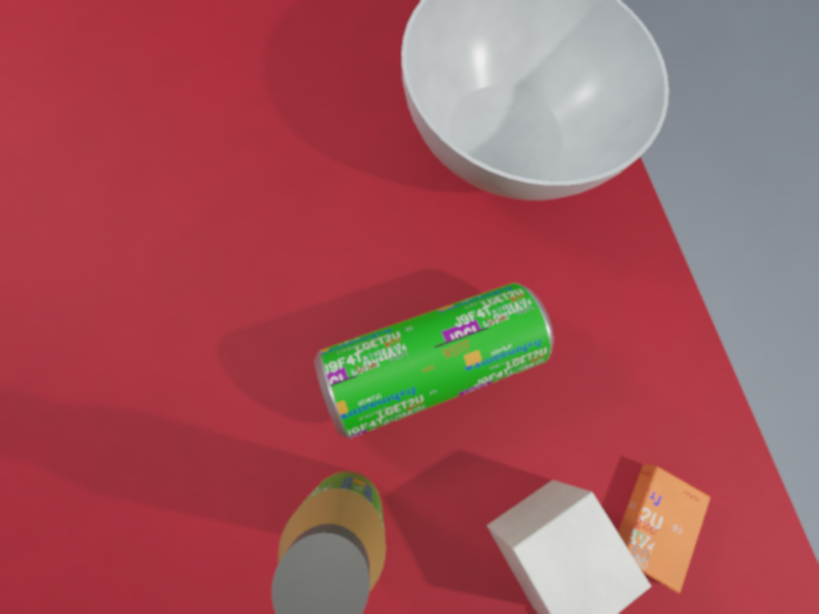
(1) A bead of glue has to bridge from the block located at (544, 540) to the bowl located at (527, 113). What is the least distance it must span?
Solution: 6.6 inches
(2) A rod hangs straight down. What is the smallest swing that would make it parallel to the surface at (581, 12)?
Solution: 15°
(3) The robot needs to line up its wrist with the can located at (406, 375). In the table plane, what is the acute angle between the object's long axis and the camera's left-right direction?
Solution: 21°
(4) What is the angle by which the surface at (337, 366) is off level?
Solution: 25°
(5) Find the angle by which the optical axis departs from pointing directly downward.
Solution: 16°
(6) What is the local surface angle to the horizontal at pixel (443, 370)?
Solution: 24°
